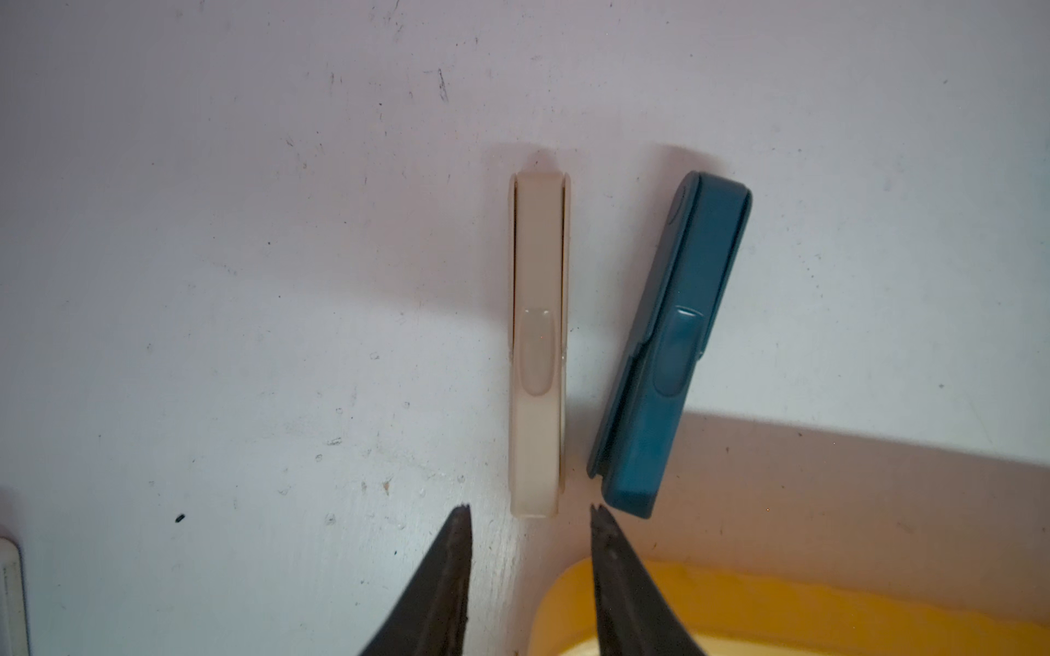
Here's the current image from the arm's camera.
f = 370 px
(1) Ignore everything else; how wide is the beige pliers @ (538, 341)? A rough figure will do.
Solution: 23 millimetres
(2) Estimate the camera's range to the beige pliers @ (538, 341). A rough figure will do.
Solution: 155 millimetres
